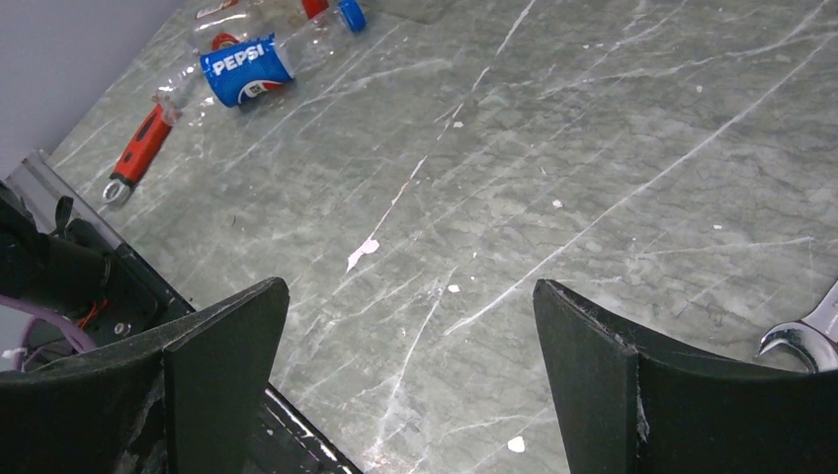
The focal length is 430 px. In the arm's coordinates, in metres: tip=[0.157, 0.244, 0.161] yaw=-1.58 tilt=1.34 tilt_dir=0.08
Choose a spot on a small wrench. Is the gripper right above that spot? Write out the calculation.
Small wrench: at (807, 335)
Where the gripper would land: (500, 359)
Error right in the image ≈ 0.165 m
Error up in the image ≈ 0.003 m
Image right, in the arm's axes = (cos(yaw), sin(yaw)) = (cos(-1.58), sin(-1.58)) = (-0.009, -1.000)
Image up, in the arm's axes = (-sin(yaw), cos(yaw)) = (1.000, -0.009)
Move = error right × image right + error up × image up = 0.165 × (-0.009, -1.000) + 0.003 × (1.000, -0.009) = (0.002, -0.165) m
Target = tip + move = (0.157, 0.244) + (0.002, -0.165) = (0.159, 0.079) m
Distance to move = √(0.002² + (-0.165)²) = 0.165 m
Lined up (within 0.02 m)? 0.165 ≥ 0.02, so no
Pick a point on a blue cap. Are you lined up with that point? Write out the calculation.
Blue cap: at (353, 20)
Where the gripper would land: (500, 359)
Error right in the image ≈ -0.121 m
Error up in the image ≈ 0.340 m
Image right, in the arm's axes = (cos(yaw), sin(yaw)) = (cos(-1.58), sin(-1.58)) = (-0.009, -1.000)
Image up, in the arm's axes = (-sin(yaw), cos(yaw)) = (1.000, -0.009)
Move = error right × image right + error up × image up = -0.121 × (-0.009, -1.000) + 0.340 × (1.000, -0.009) = (0.341, 0.118) m
Target = tip + move = (0.157, 0.244) + (0.341, 0.118) = (0.498, 0.362) m
Distance to move = √(0.341² + 0.118²) = 0.361 m
Lined up (within 0.02 m)? 0.361 ≥ 0.02, so no
